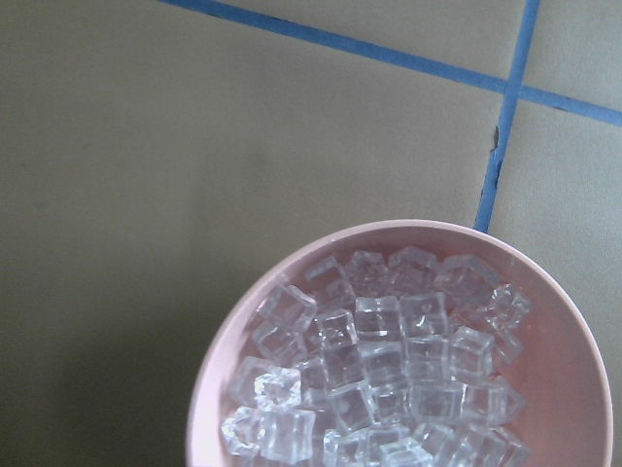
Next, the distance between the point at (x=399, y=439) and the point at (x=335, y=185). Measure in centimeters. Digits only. 16.1
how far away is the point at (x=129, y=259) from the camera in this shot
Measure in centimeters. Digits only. 29.7
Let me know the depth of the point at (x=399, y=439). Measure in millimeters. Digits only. 242
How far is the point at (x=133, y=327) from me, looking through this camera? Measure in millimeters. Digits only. 297
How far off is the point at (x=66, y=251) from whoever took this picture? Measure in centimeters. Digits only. 29.4
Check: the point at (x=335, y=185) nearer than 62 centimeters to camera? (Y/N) Y
